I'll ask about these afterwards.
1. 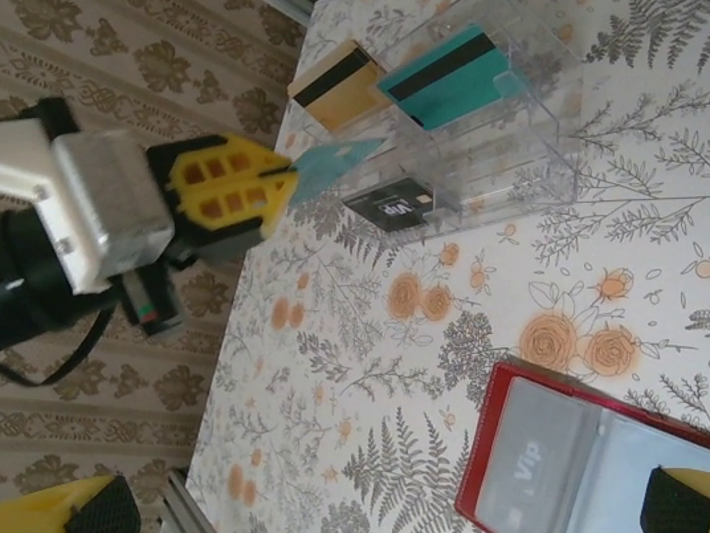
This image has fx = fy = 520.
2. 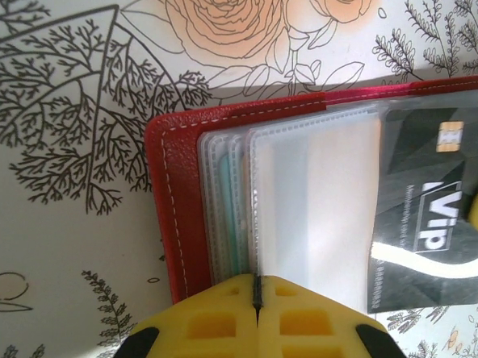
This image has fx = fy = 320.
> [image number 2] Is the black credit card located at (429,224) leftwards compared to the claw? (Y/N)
N.
